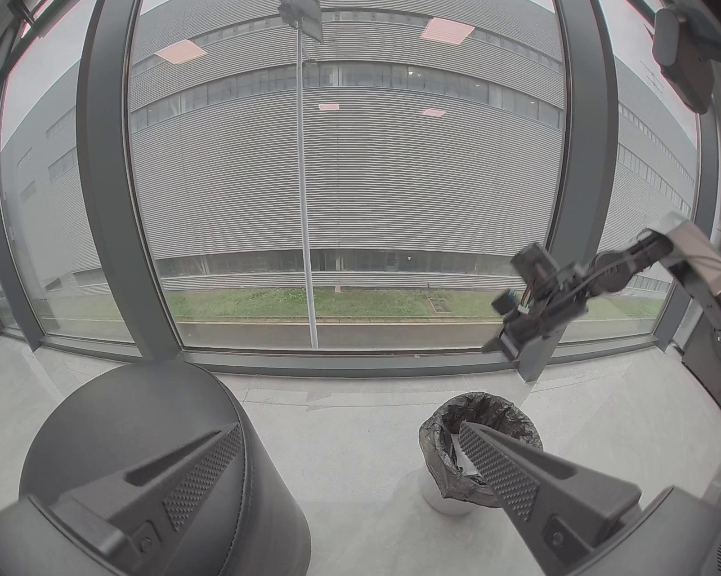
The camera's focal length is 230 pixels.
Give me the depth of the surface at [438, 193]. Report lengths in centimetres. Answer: roughly 64.3 cm
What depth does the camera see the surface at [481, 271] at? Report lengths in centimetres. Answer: roughly 74.8 cm
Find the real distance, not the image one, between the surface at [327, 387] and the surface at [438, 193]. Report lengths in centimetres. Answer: roughly 70.8 cm
